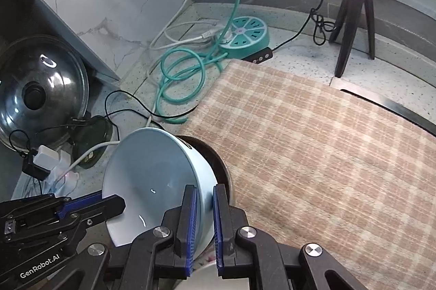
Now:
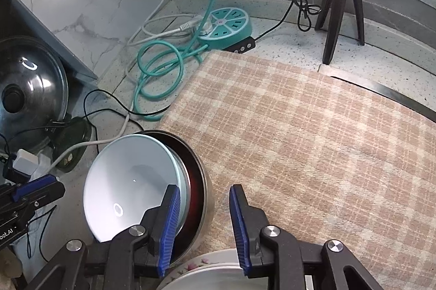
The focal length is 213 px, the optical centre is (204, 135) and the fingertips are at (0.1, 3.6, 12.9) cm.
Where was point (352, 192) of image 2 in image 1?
[355, 197]
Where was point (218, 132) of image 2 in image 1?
[238, 138]
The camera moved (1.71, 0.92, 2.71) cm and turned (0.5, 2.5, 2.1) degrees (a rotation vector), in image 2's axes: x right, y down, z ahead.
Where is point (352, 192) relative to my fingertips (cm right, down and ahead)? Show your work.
Match in image 1: (355, 197)
Lens distortion: too large to triangulate
Estimated depth ~ 18.0 cm
Right of the camera ~ 15.9 cm
Down from the camera ~ 6.0 cm
From the fingertips = (right, down, depth) - fingertips = (15.9, 6.0, 18.0) - (0.1, 3.6, 12.9) = (15.8, 2.4, 5.1) cm
Would the fingertips close on that exact spot? no
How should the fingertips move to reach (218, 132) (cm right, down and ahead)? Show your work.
Match in image 1: (238, 138)
Lens distortion: small
Without the rotation = (238, 138) rotated by (-0.5, -2.5, -2.1) degrees = (229, 139)
Disparity in x = 229 - 218 = 11 px
Pixels from centre = 229 - 204 = 25 px
Depth = (focal length * move right - pixels from centre * move ahead) / disparity = (213 * 1.71 - 25 * 2.71) / 11 = (364.23 - 67.75) / 11 = 296.48 / 11 = 27.0 cm
Right of the camera = (x - centre x) * depth / focal length = (218 - 204) * 27.0 / 213 = 1.8 cm
Down from the camera = (y - centre y) * depth / focal length = (132 - 135) * 27.0 / 213 = -0.4 cm
From the fingertips = (right, down, depth) - fingertips = (1.8, -0.4, 27.0) - (0.1, 3.6, 12.9) = (1.7, -4.0, 14.1) cm
Would the fingertips close on that exact spot? no
